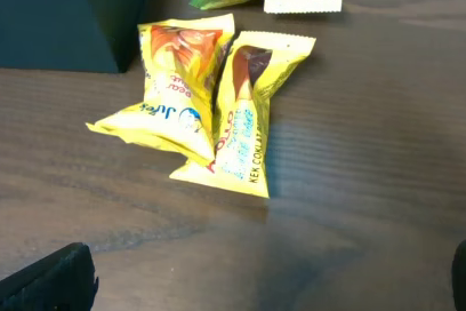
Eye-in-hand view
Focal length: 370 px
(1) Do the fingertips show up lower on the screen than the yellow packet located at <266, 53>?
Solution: Yes.
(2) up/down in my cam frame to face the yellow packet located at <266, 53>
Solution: Up, in the camera frame.
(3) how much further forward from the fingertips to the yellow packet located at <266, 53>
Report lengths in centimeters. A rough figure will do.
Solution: Close to 15 cm.
